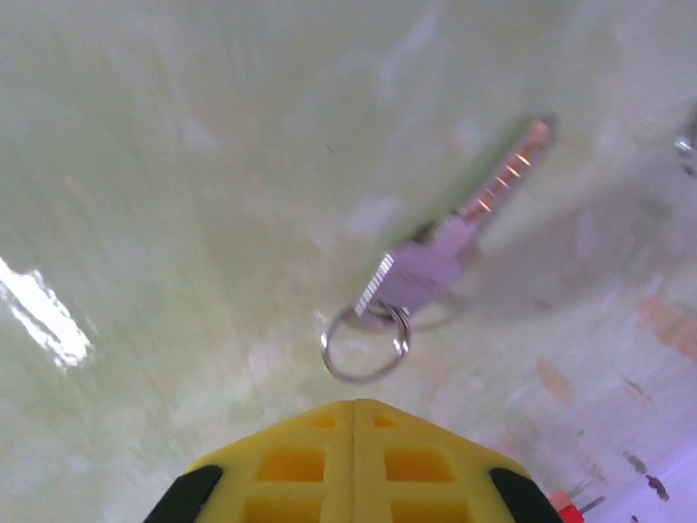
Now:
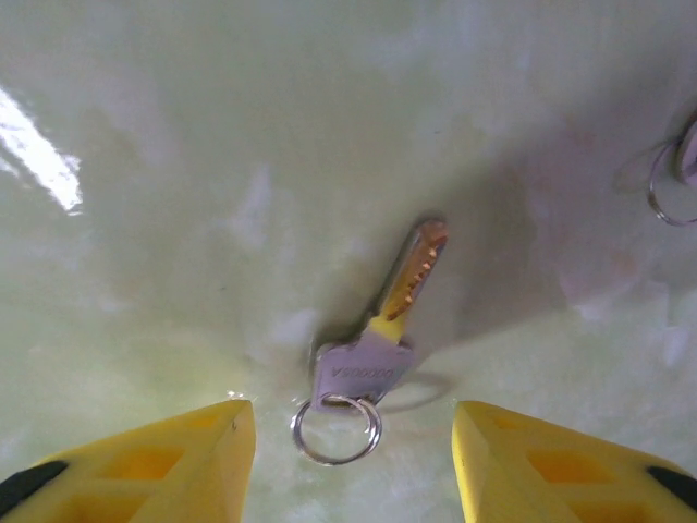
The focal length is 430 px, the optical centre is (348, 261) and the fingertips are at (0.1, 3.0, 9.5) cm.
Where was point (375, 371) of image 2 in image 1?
[428, 280]
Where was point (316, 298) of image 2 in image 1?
[408, 184]
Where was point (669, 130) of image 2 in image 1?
out of view
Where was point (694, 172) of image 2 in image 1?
out of view
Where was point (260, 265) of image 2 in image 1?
[381, 127]
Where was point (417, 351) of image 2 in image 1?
[459, 267]
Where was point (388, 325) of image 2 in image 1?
[461, 230]
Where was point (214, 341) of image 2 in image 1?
[289, 216]
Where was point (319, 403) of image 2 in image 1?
[363, 311]
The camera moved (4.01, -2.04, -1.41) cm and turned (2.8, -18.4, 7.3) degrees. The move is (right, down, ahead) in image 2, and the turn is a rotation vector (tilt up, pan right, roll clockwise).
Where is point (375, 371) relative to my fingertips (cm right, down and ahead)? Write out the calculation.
Match in image 1: (428, 280)
Lens distortion: small
Without the rotation = (428, 280) rotated by (-2.8, 18.4, -7.3) degrees = (589, 284)
Parallax in x = 589 - 375 = 214 px
Pixels from centre = 589 - 348 = 241 px
Depth = (focal length * move right - pixels from centre * move ahead) / parallax = (430 * 4.01 - 241 * (-1.41)) / 214 = (1724.3 - (-339.81)) / 214 = 2064.11 / 214 = 9.6 cm
Right of the camera = (x - centre x) * depth / focal length = (375 - 348) * 9.6 / 430 = 0.6 cm
Down from the camera = (y - centre y) * depth / focal length = (371 - 261) * 9.6 / 430 = 2.5 cm
Offset = (right, down, depth) - fingertips = (0.6, 2.5, 9.6) - (0.1, 3.0, 9.5) = (0.5, -0.5, 0.1) cm
If I closed now, would that point be between the fingertips? yes
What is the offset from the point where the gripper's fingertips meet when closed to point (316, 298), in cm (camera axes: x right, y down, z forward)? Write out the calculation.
Match in image 1: (408, 184)
Lens distortion: small
Without the rotation = (408, 184) rotated by (-2.8, 18.4, -7.3) degrees = (549, 182)
Parallax in x = 549 - 316 = 233 px
Pixels from centre = 549 - 348 = 201 px
Depth = (focal length * move right - pixels from centre * move ahead) / parallax = (430 * 4.01 - 201 * (-1.41)) / 233 = (1724.3 - (-283.41)) / 233 = 2007.71 / 233 = 8.6 cm
Right of the camera = (x - centre x) * depth / focal length = (316 - 348) * 8.6 / 430 = -0.6 cm
Down from the camera = (y - centre y) * depth / focal length = (298 - 261) * 8.6 / 430 = 0.7 cm
Offset = (right, down, depth) - fingertips = (-0.6, 0.7, 8.6) - (0.1, 3.0, 9.5) = (-0.7, -2.3, -0.9) cm
If I closed now, would that point be between the fingertips? no
